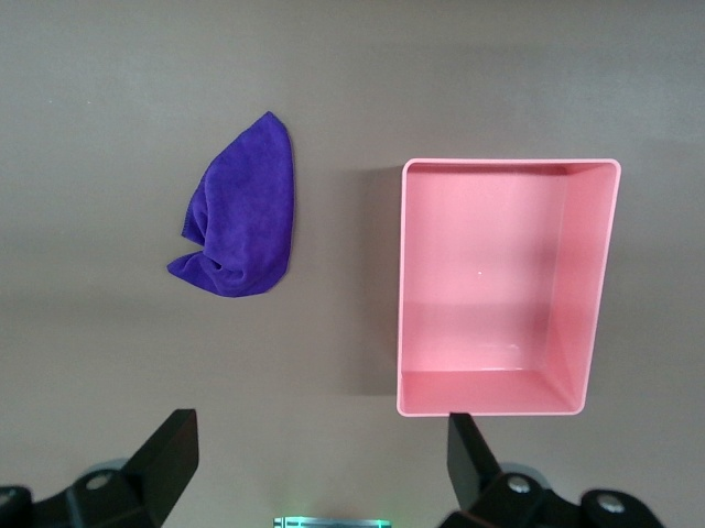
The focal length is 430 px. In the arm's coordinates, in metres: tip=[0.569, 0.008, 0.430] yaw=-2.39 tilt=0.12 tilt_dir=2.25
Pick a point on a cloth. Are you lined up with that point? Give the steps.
Cloth: pixel (237, 215)
Going straight down, the gripper lands at: (346, 236)
Error right in the picture ≈ -0.142 m
Error up in the picture ≈ 0.034 m
Picture right, in the arm's axes = (cos(yaw), sin(yaw)) = (cos(-2.39), sin(-2.39)) = (-0.731, -0.683)
Picture up, in the arm's axes = (-sin(yaw), cos(yaw)) = (0.683, -0.731)
Move = error right * picture right + error up * picture up = -0.142 * (-0.731, -0.683) + 0.034 * (0.683, -0.731) = (0.127, 0.072) m
Target = tip + move = (0.569, 0.008) + (0.127, 0.072) = (0.696, 0.080) m
Distance to move = sqrt(0.127^2 + 0.072^2) = 0.146 m
Lined up (within 0.02 m)? 0.146 >= 0.02, so no
